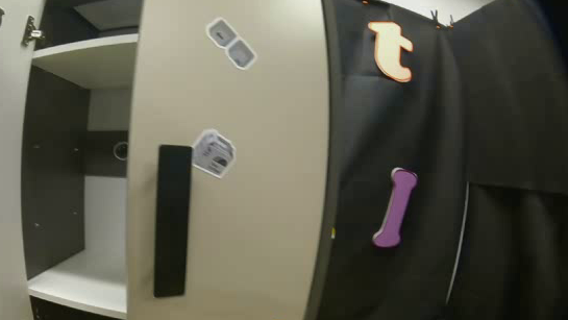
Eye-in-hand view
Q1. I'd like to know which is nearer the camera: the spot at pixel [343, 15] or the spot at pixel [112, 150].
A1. the spot at pixel [112, 150]

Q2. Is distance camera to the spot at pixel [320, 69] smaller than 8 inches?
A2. no

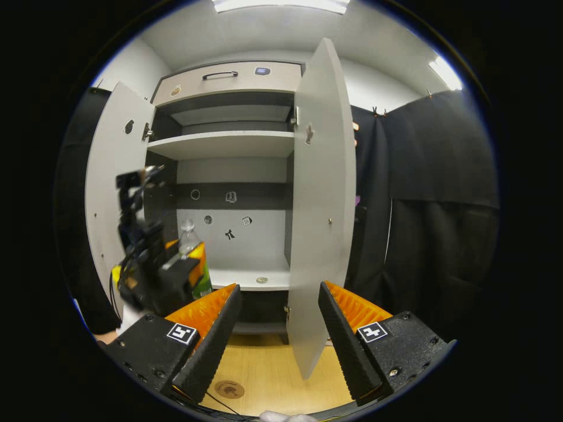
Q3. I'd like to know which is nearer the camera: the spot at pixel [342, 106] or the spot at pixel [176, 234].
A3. the spot at pixel [342, 106]

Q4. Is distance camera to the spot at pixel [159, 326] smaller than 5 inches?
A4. yes

